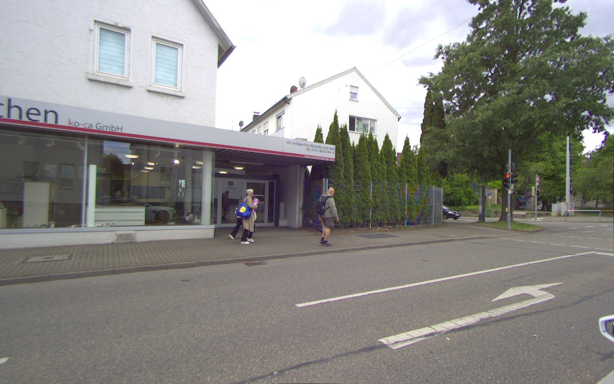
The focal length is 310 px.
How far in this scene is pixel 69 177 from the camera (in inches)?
491

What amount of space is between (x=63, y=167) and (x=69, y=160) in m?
0.34

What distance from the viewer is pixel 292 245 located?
9.35 metres

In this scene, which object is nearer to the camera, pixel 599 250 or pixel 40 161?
pixel 599 250

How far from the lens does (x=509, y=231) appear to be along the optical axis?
15258mm

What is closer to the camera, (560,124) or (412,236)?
(412,236)

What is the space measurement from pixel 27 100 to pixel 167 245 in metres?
4.64

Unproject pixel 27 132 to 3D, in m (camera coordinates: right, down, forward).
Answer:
(-9.72, -2.02, 10.83)

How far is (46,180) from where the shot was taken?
10189 millimetres

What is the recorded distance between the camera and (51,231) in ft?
27.0

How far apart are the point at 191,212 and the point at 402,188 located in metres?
9.78

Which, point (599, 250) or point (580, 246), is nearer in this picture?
point (599, 250)

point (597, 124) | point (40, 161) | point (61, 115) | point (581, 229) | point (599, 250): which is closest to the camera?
point (61, 115)

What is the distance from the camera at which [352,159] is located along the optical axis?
1425 centimetres

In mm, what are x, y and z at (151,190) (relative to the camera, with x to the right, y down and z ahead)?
(-8648, -196, 17219)

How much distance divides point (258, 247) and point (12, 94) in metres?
7.13

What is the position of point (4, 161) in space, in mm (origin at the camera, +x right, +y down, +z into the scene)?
(-10132, -1046, 10468)

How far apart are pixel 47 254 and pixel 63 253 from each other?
287 millimetres

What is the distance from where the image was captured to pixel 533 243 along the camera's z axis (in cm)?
1105

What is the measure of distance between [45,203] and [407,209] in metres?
14.6

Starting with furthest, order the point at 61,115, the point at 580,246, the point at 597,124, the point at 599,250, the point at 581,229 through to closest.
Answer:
the point at 597,124 > the point at 581,229 > the point at 580,246 > the point at 599,250 > the point at 61,115

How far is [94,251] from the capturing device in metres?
7.54

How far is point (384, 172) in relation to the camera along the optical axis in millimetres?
15004
